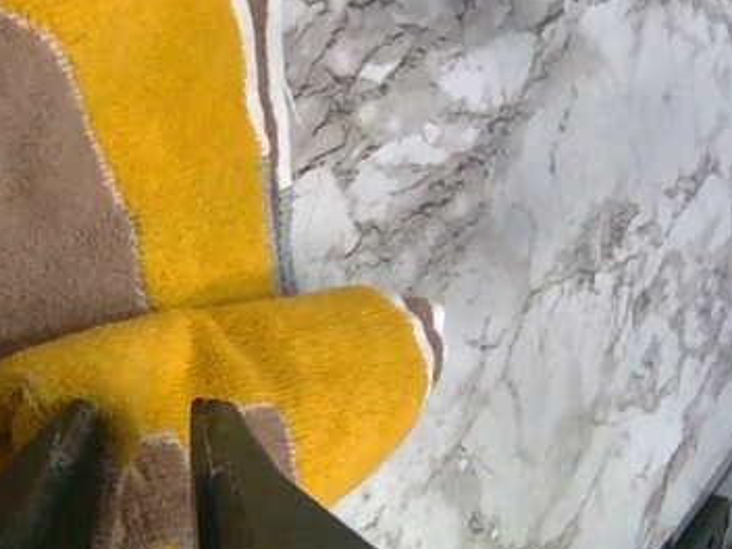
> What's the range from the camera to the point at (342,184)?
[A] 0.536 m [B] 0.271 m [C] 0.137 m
B
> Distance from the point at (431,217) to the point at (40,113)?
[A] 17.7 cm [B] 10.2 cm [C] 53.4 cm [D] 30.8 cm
A
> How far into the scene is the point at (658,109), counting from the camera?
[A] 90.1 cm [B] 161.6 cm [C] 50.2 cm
C
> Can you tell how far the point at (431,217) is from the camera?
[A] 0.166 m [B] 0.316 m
B
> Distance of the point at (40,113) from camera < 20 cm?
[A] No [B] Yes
B
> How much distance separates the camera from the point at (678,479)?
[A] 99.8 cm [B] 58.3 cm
B
